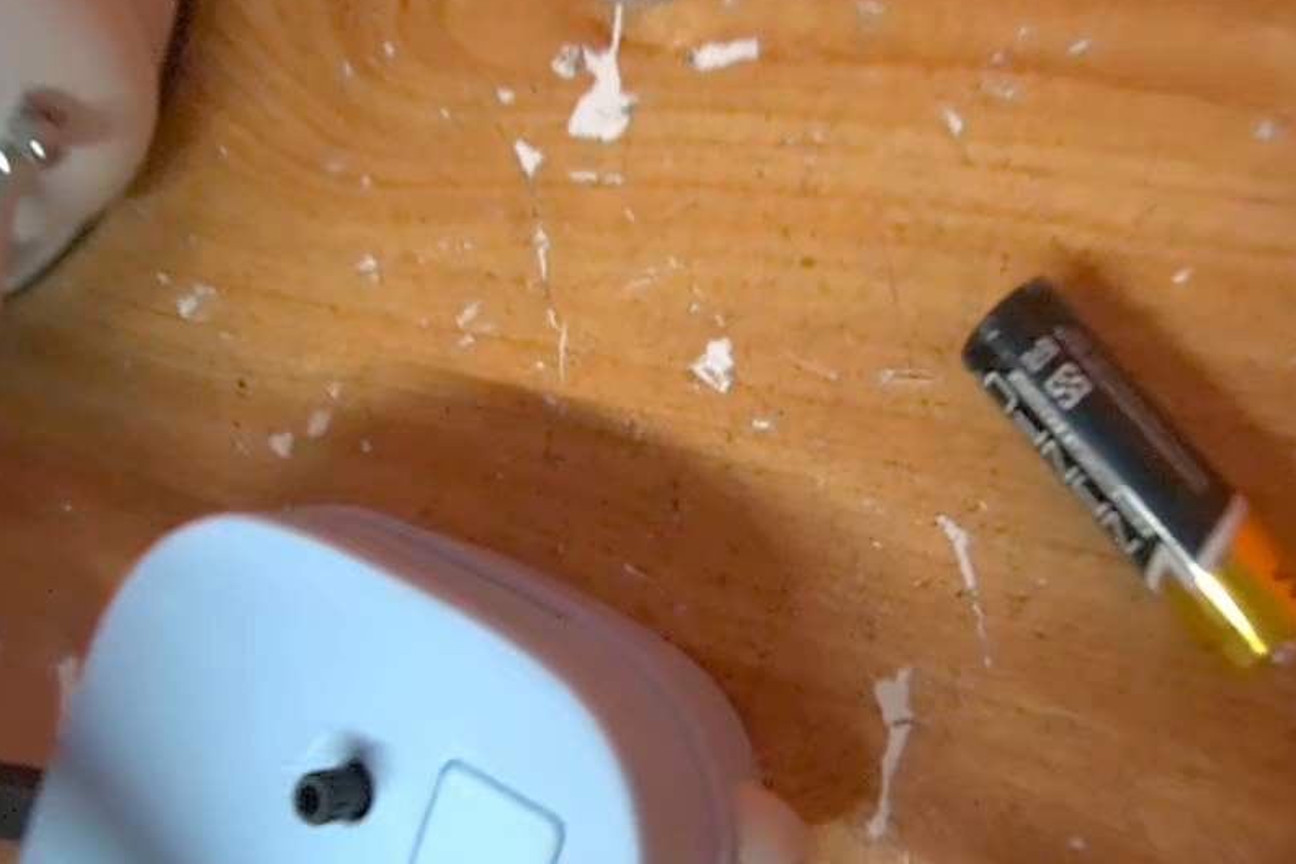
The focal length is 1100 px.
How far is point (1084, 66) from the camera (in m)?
0.142
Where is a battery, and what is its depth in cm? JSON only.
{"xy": [1143, 466], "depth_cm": 12.4}
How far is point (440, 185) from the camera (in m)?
0.177
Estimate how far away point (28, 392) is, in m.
0.208
